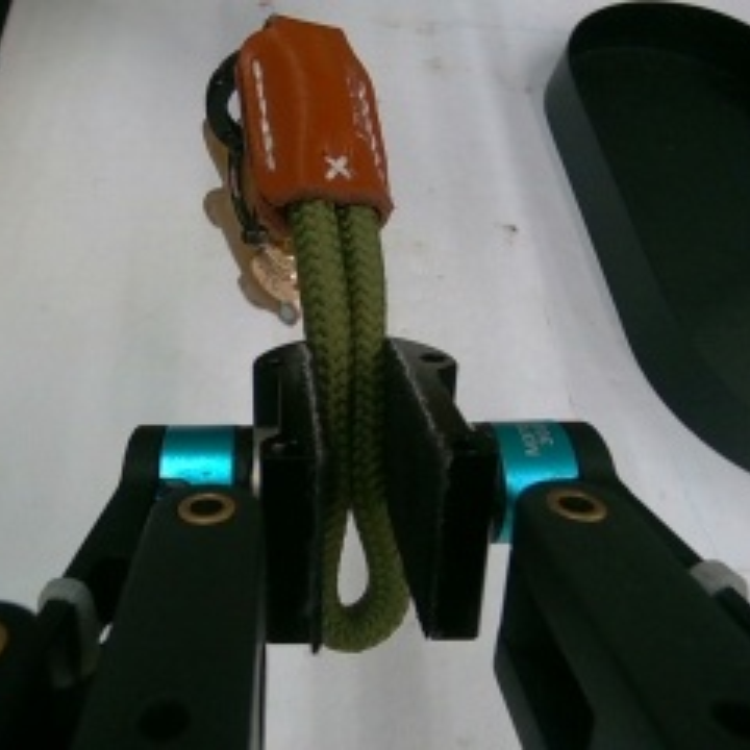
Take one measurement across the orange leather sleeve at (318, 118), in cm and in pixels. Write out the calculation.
Real size ≈ 1.7 cm
Endpoints: (245, 129), (375, 110)
Apparent size = sqrt((375 - 245)^2 + (129 - 110)^2) = 131 px
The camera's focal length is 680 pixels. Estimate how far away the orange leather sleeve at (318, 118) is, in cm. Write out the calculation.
Distance from the camera = focal length * real size / apparent size = 680 * 1.7 / 131 = 8.8 cm
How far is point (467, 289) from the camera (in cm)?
30.6
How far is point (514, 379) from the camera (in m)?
0.283
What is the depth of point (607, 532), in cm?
6.4
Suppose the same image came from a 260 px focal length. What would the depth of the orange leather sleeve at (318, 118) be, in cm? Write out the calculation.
Distance from the camera = focal length * real size / apparent size = 260 * 1.7 / 131 = 3.4 cm
